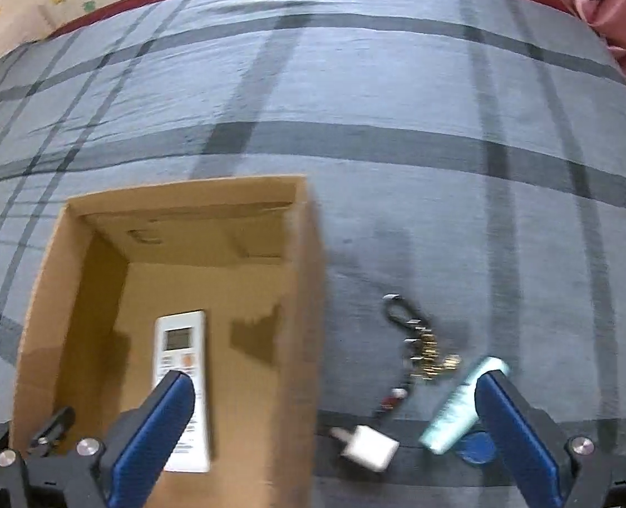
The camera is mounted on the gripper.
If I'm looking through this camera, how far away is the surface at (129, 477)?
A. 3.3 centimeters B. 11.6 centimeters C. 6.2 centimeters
C
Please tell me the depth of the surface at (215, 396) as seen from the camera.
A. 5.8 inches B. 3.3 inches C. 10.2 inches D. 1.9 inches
C
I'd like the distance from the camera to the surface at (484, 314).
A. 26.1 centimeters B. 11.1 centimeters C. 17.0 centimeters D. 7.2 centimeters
A
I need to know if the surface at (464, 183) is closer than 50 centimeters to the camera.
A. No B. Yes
B
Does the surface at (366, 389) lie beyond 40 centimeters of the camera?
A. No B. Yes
A
